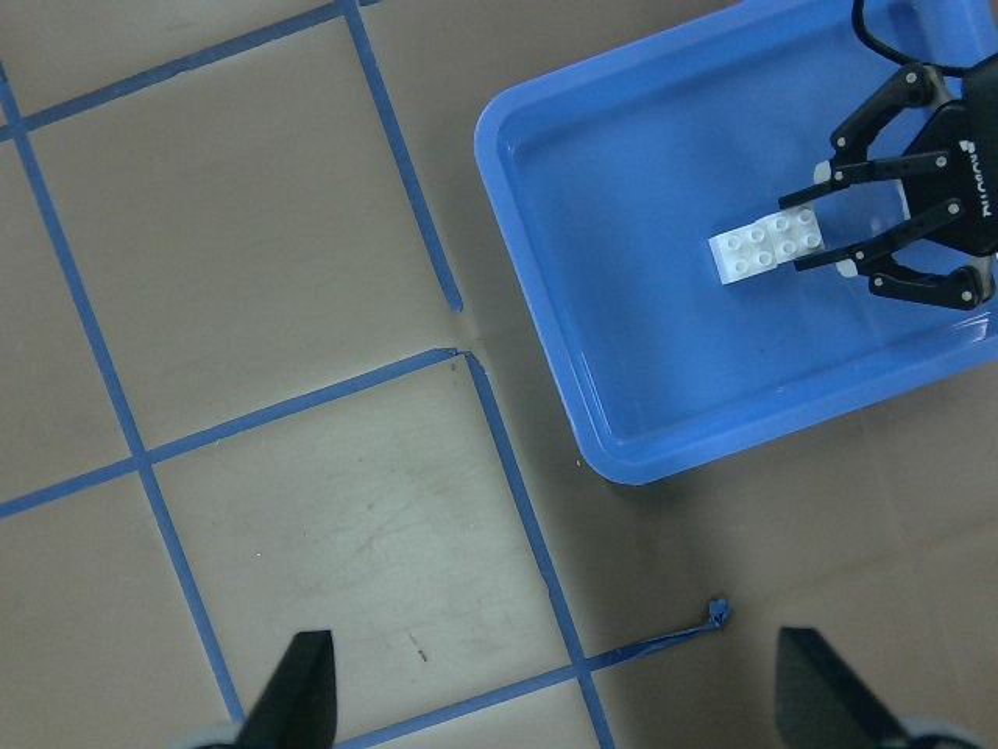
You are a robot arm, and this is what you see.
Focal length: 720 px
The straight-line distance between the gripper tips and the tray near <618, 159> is 39 centimeters.
